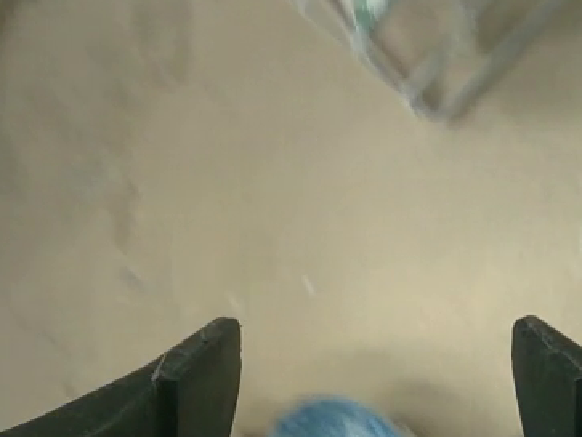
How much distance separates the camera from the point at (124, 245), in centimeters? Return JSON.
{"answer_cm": 55.9}
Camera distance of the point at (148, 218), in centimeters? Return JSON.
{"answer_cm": 53.9}
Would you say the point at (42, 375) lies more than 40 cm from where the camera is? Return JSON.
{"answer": true}
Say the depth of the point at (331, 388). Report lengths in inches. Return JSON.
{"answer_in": 16.2}
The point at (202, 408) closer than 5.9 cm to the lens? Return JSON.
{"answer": false}
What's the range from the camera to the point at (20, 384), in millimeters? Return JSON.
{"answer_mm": 659}
